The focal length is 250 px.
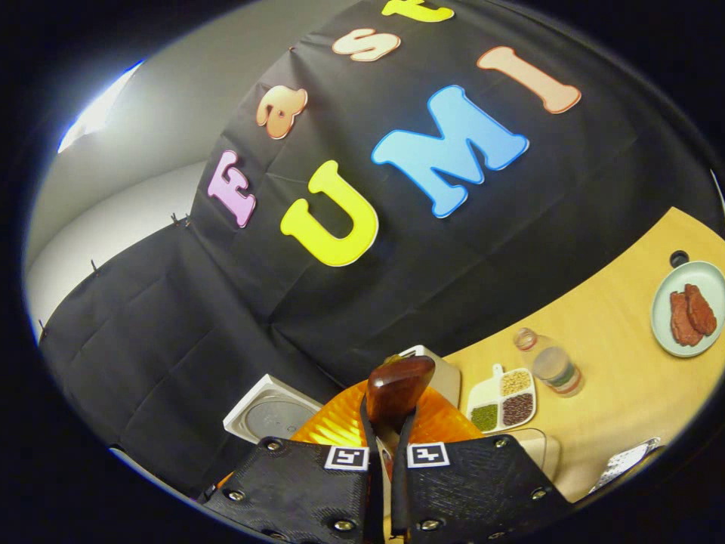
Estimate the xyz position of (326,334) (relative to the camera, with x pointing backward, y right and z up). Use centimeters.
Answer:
(-92.1, -14.4, -27.6)

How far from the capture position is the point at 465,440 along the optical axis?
2.68 inches

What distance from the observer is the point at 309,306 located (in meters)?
0.90

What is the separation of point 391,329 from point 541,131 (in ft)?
2.72

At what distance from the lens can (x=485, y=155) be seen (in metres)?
0.48

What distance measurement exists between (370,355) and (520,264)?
0.65 m

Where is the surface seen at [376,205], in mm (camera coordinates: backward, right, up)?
(-667, 37, 216)

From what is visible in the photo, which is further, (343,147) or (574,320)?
(343,147)

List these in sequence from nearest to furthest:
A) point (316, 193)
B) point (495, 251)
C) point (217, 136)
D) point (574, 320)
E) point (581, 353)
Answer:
point (581, 353)
point (574, 320)
point (495, 251)
point (316, 193)
point (217, 136)

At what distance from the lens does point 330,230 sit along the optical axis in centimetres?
76.2

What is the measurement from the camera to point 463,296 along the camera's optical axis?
67.0 centimetres

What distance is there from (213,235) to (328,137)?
690 mm

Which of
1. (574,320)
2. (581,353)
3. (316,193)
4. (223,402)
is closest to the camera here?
(581,353)

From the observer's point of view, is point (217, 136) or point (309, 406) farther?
point (217, 136)

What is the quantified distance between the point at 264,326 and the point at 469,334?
813 millimetres

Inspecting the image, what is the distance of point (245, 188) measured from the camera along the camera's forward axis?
32.70 inches

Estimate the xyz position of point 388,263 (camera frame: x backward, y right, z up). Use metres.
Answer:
(-0.727, 0.078, 0.030)

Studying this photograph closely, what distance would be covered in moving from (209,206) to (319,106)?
2.180 feet

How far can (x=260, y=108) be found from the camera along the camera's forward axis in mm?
679

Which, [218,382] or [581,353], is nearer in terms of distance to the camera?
[581,353]

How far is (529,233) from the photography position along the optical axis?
20.05 inches

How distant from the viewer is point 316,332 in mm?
937

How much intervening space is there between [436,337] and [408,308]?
0.15m
